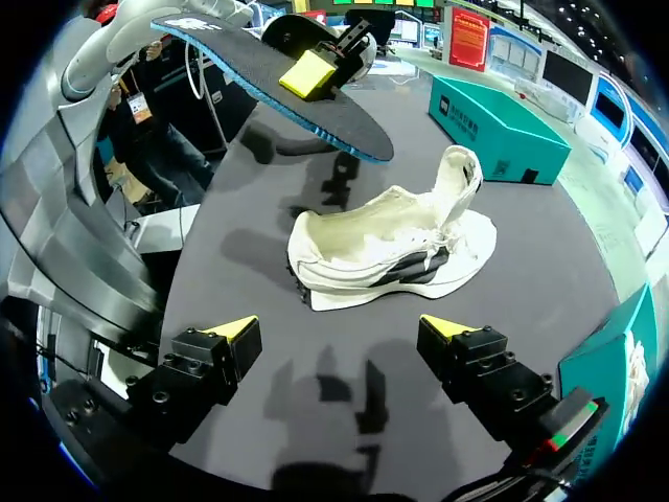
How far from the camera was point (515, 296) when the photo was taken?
0.825 ft

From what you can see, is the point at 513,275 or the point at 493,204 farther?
the point at 493,204

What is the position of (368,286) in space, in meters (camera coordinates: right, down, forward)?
(0.031, 0.048, 0.230)

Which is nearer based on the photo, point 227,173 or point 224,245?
point 224,245

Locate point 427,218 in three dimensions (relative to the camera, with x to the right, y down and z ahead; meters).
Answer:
(0.100, -0.026, 0.240)

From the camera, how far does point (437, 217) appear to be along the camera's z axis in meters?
0.23

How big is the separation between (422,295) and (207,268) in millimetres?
327

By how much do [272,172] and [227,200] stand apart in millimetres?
113

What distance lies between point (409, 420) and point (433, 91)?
2.571 ft

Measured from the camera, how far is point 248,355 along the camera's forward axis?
0.09 meters

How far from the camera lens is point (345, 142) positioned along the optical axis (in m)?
0.12

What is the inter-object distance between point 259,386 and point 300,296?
0.13 m

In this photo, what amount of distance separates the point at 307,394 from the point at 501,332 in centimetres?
26.4

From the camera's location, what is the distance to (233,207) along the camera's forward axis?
38.9cm

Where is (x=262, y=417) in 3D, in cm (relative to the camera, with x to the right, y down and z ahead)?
(-9.0, 20.9, 18.7)

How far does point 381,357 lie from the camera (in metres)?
0.23

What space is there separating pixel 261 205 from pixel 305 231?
8.74 inches

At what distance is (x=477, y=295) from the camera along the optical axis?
0.26 m

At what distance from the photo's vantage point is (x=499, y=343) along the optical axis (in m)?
0.06

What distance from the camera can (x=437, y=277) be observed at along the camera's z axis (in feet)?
0.80

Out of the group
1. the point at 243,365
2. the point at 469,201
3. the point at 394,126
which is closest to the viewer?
the point at 243,365

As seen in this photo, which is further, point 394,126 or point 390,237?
point 394,126

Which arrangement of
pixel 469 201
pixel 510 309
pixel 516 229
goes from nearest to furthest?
1. pixel 469 201
2. pixel 510 309
3. pixel 516 229
